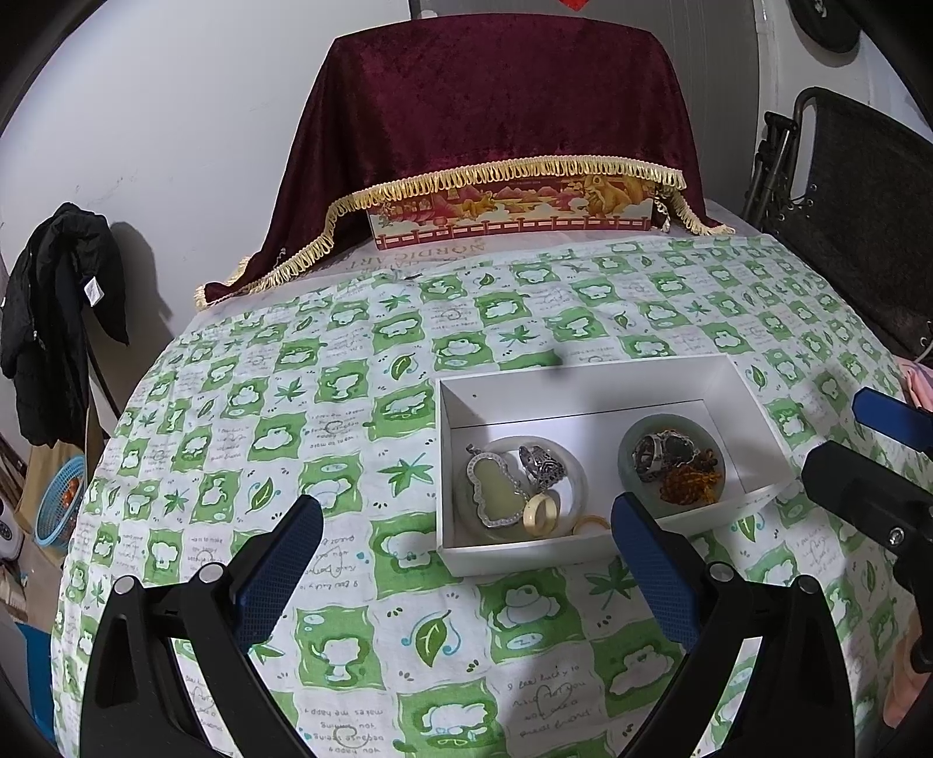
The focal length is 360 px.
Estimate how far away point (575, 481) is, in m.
0.187
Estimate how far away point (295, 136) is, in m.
0.311
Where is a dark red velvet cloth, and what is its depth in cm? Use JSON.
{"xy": [409, 98], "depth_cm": 29.9}
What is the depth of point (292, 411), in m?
0.247
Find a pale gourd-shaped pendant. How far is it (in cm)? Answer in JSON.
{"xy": [500, 498], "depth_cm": 17.6}
